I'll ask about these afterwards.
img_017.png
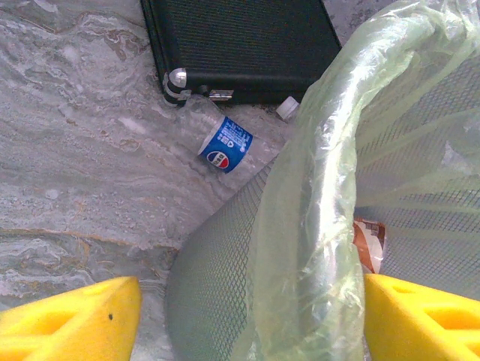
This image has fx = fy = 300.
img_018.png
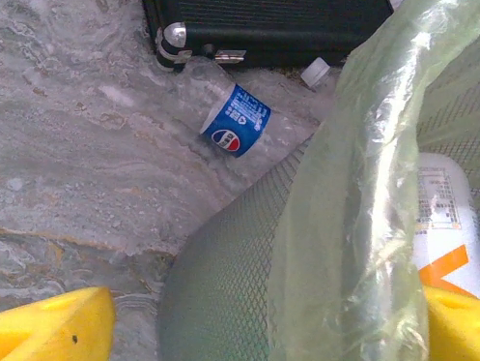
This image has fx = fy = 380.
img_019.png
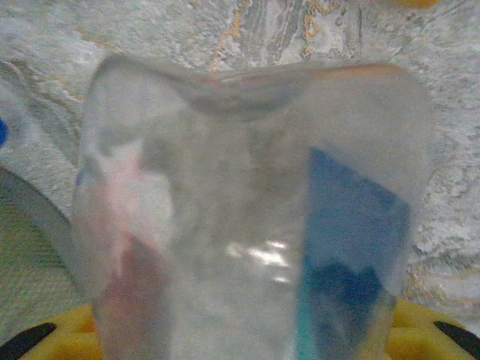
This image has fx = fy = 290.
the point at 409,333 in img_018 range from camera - 63 mm
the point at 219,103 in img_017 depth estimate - 394 mm
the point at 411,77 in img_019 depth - 97 mm
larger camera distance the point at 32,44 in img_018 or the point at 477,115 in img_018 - the point at 32,44 in img_018
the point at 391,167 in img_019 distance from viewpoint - 106 mm
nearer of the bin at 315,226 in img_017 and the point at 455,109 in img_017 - the bin at 315,226 in img_017
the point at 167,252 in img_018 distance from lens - 329 mm
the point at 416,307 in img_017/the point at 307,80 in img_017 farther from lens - the point at 307,80 in img_017
